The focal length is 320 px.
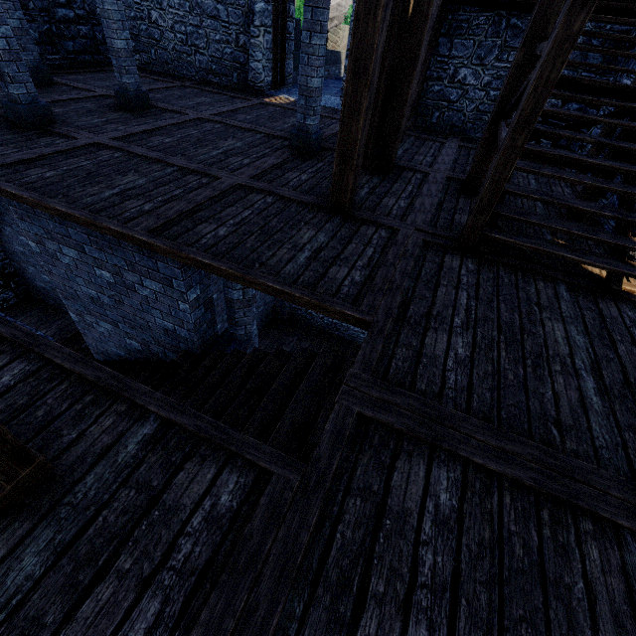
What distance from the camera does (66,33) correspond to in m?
10.2

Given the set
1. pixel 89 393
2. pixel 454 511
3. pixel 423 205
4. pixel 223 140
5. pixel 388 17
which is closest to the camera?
pixel 454 511

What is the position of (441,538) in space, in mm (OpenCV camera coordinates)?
(710, 1263, 1824)

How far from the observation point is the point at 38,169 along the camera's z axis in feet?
15.6

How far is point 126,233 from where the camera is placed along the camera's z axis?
12.2ft

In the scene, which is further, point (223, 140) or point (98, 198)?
point (223, 140)

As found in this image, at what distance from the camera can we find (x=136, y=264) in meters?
4.17

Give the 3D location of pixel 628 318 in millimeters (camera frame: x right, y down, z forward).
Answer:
(3532, 6, 3617)

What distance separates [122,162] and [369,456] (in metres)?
5.96

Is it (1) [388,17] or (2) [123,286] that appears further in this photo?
(2) [123,286]

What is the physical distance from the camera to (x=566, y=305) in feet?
12.0

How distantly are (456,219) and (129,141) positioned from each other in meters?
6.18

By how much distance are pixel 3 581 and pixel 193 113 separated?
924 cm

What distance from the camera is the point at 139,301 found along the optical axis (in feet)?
15.4

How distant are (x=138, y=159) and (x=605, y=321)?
23.4 feet

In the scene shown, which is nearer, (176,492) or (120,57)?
(176,492)

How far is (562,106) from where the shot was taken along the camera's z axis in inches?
329

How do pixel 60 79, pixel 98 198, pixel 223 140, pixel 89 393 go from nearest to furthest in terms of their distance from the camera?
1. pixel 89 393
2. pixel 98 198
3. pixel 223 140
4. pixel 60 79

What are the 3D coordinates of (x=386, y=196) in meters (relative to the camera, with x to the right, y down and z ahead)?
(1.18, -2.10, 5.50)

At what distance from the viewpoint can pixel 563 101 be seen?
27.2 ft

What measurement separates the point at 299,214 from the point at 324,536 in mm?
3962

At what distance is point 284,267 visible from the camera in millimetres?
3605

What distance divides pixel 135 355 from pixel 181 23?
1179cm
